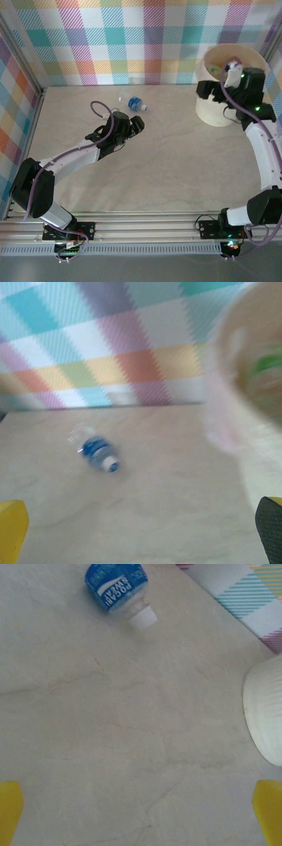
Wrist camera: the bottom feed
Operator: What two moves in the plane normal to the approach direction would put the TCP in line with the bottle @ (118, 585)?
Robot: 0.017 m to the left / 0.080 m up
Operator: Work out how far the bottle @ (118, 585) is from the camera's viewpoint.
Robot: 0.240 m
